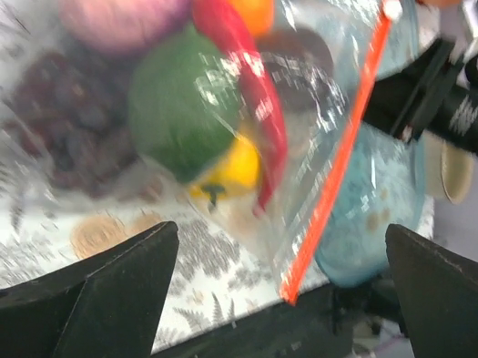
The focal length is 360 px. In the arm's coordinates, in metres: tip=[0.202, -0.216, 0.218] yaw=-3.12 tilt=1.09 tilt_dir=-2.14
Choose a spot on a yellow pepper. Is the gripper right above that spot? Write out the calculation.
Yellow pepper: at (233, 177)
Going straight down, the gripper lands at: (102, 203)
Offset right in the image ≈ 0.054 m
Offset up in the image ≈ 0.021 m
Image right, in the arm's axes = (cos(yaw), sin(yaw)) = (cos(-3.12), sin(-3.12)) = (-1.000, -0.022)
Image up, in the arm's axes = (-sin(yaw), cos(yaw)) = (0.022, -1.000)
Move = offset right * image right + offset up * image up = 0.054 * (-1.000, -0.022) + 0.021 * (0.022, -1.000) = (-0.054, -0.022) m
Target = tip + move = (0.202, -0.216) + (-0.054, -0.022) = (0.148, -0.238) m
Distance to move = sqrt((-0.054)^2 + (-0.022)^2) = 0.058 m
Lined up (within 0.02 m)? 0.058 >= 0.02, so no
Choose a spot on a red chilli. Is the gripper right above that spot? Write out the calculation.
Red chilli: at (217, 21)
Going straight down, the gripper lands at: (102, 203)
Offset right in the image ≈ 0.025 m
Offset up in the image ≈ 0.116 m
Image right, in the arm's axes = (cos(yaw), sin(yaw)) = (cos(-3.12), sin(-3.12)) = (-1.000, -0.022)
Image up, in the arm's axes = (-sin(yaw), cos(yaw)) = (0.022, -1.000)
Move = offset right * image right + offset up * image up = 0.025 * (-1.000, -0.022) + 0.116 * (0.022, -1.000) = (-0.022, -0.117) m
Target = tip + move = (0.202, -0.216) + (-0.022, -0.117) = (0.180, -0.333) m
Distance to move = sqrt((-0.022)^2 + (-0.117)^2) = 0.119 m
Lined up (within 0.02 m)? 0.119 >= 0.02, so no
